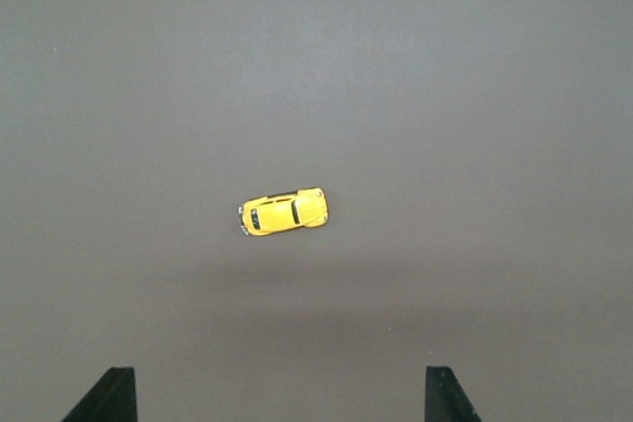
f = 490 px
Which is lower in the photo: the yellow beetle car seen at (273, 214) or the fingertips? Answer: The fingertips.
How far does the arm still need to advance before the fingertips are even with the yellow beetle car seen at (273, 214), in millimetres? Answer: 434 millimetres.
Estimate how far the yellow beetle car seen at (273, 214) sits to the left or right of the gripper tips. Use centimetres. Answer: Left by 3.7 centimetres.
